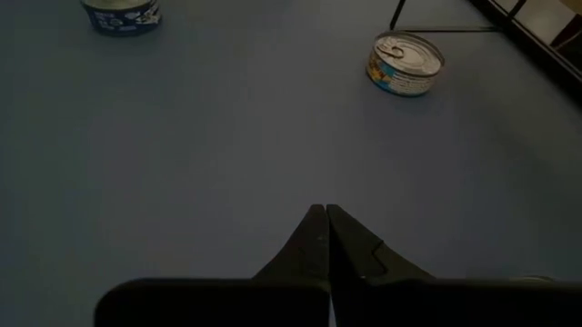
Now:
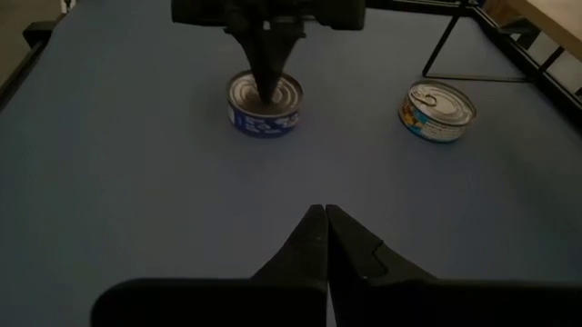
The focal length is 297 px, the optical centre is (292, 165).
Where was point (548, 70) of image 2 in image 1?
[517, 17]
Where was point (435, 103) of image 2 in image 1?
[402, 54]
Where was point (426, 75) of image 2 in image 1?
[394, 29]
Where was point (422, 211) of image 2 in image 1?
[393, 167]
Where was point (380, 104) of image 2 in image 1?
[346, 60]
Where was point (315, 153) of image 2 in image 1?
[277, 115]
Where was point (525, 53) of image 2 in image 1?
[493, 0]
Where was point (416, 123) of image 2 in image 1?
[383, 78]
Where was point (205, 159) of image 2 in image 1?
[156, 131]
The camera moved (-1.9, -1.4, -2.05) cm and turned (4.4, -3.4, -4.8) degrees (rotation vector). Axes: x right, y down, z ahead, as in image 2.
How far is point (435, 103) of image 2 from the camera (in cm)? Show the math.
In image 1: (402, 54)
Lens distortion: small
With the camera's turn undone = (402, 54) rotated by (-4.4, 3.4, 4.8) degrees = (428, 87)
Shift in y = 87 − 103 = -16 px
Pixels from centre = 87 − 165 = -78 px
Depth = (focal length × move down − pixels from centre × move ahead) / shift = (297 × (-1.4) − (-78) × (-2.05)) / (-16) = (-415.8 − 159.9) / (-16) = -575.7 / (-16) = 36.0 cm
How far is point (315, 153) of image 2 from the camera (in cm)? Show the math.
In image 1: (277, 115)
Lens distortion: small
With the camera's turn undone = (277, 115) rotated by (-4.4, 3.4, 4.8) degrees = (298, 138)
Shift in x = 298 − 315 = -17 px
Pixels from centre = 298 − 292 = 6 px
Depth = (focal length × move right − pixels from centre × move ahead) / shift = (297 × (-1.9) − 6 × (-2.05)) / (-17) = (-564.3 − (-12.3)) / (-17) = -552 / (-17) = 32.5 cm
